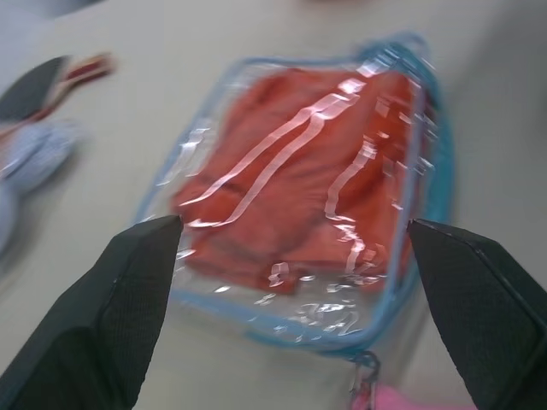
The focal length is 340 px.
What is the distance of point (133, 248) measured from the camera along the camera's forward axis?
70 millimetres

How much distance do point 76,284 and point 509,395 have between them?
0.276 ft

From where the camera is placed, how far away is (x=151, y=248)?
0.076 meters

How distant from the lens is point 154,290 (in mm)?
77

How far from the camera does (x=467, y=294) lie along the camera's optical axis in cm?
7.3

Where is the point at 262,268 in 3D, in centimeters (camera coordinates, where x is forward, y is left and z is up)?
(20.0, 0.6, -3.7)

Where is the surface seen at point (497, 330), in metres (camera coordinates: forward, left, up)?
(0.064, -0.043, -0.024)

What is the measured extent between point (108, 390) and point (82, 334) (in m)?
0.014

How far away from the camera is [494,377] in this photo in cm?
6.5

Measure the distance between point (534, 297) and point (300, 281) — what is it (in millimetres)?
137

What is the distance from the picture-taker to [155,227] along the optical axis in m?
0.083

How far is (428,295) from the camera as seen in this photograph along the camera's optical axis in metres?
0.090

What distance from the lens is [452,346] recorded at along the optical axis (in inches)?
3.08

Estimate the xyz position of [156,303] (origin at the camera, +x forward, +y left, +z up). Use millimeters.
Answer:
(78, 27, -23)

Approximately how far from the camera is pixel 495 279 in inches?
2.58

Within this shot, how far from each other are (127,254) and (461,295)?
7.3 cm
